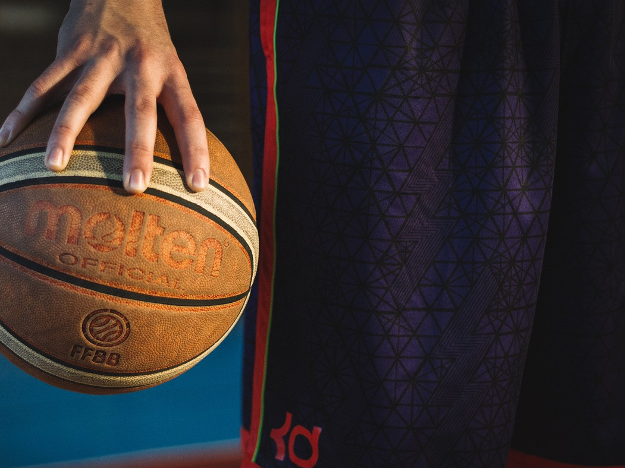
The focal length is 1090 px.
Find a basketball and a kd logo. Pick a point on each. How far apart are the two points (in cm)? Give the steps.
Basketball: at (103, 257), depth: about 83.0 cm
Kd logo: at (291, 443), depth: about 93.5 cm
Difference in the image plane: about 21.9 cm
Depth difference = 93.5 - 83.0 = 10.5 cm
Straight-line distance = sqrt(difference in the image plane^2 + depth difference^2) = sqrt(21.9^2 + 10.5^2) = 24.3 cm
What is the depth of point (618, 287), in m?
0.988
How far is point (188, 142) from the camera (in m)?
0.850
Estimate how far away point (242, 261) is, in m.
0.888
